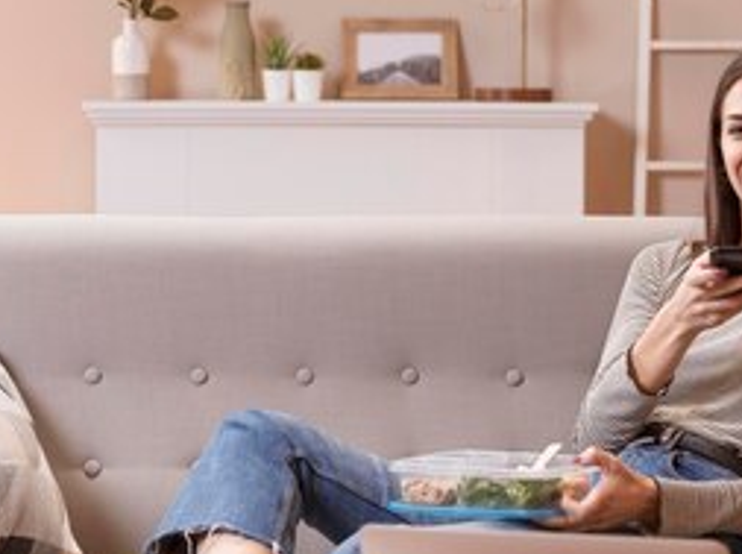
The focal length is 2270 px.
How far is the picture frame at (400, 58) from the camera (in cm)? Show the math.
Edge pixels: (341, 58), (462, 59)
Actual span ≈ 25.1 cm
Span in pixels = √((462 − 341)² + (59 − 58)²) = 121 px
Depth = focal length × actual span ÷ span in pixels = 2270 × 25.1 ÷ 121 = 470.9 cm
